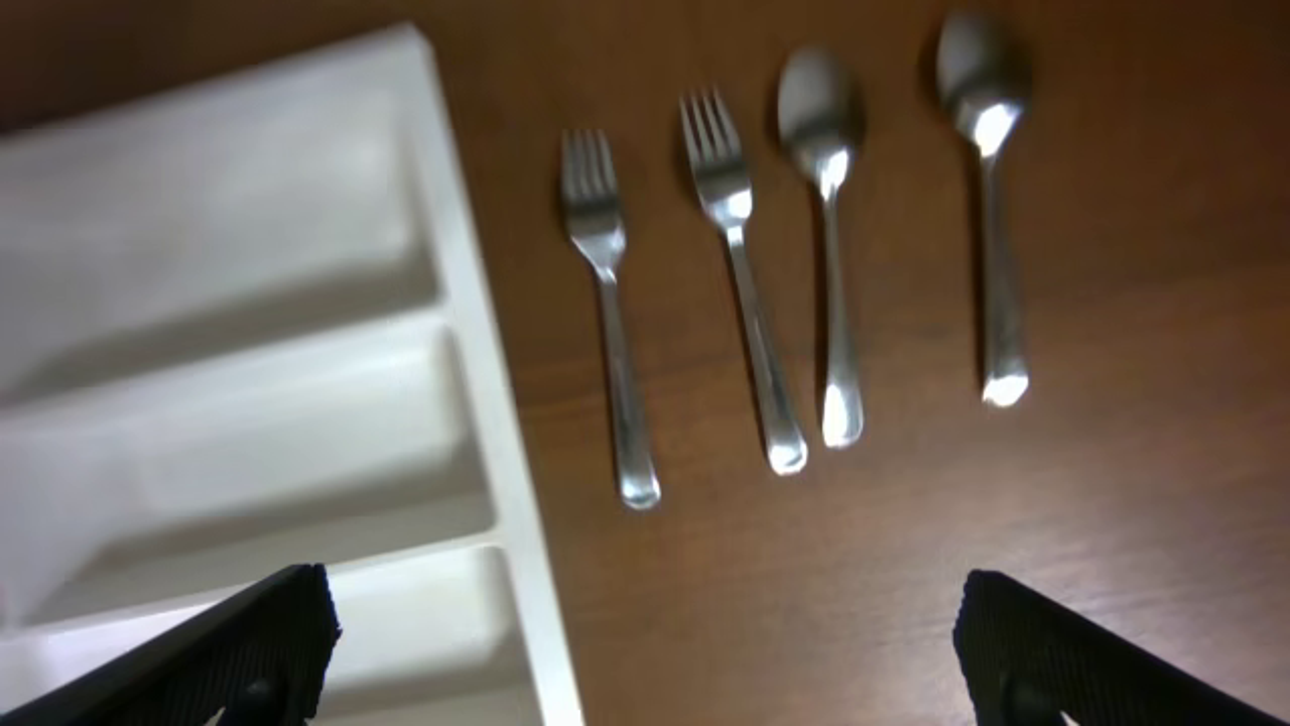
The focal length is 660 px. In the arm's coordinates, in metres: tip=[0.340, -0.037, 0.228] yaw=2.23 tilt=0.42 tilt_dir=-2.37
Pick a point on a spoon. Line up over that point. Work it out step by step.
Spoon: pixel (821, 113)
Going straight down, the gripper lands at: (665, 424)
Offset right in the picture: about 0.074 m
Offset up in the picture: about 0.151 m
Picture right, in the arm's axes = (cos(yaw), sin(yaw)) = (cos(2.23), sin(2.23)) = (-0.612, 0.790)
Picture up, in the arm's axes = (-sin(yaw), cos(yaw)) = (-0.790, -0.612)
Move = offset right * picture right + offset up * picture up = 0.074 * (-0.612, 0.790) + 0.151 * (-0.790, -0.612) = (-0.165, -0.034) m
New position = tip + move = (0.340, -0.037) + (-0.165, -0.034) = (0.175, -0.071) m
Length of the move = sqrt((-0.165)^2 + (-0.034)^2) = 0.168 m
Lined up before the move (within 0.02 m)? 0.168 >= 0.02, so no
